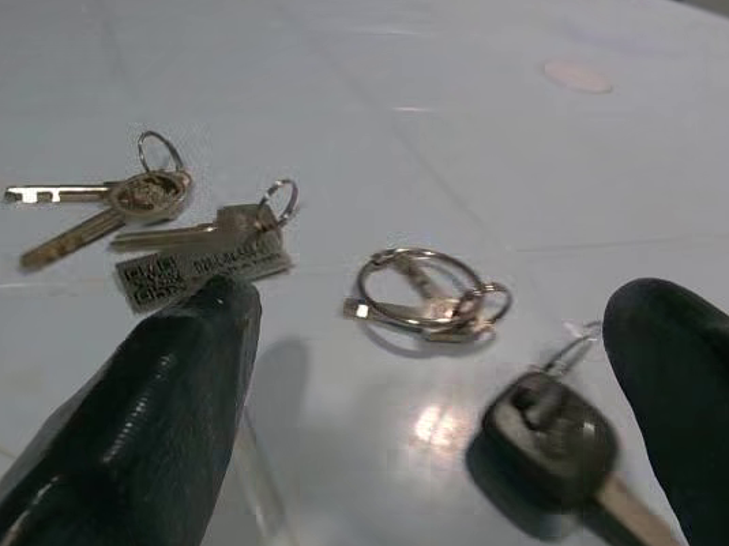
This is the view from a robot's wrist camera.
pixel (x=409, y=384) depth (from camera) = 0.142 m
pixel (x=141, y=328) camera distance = 0.074 m
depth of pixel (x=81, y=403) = 0.063 m
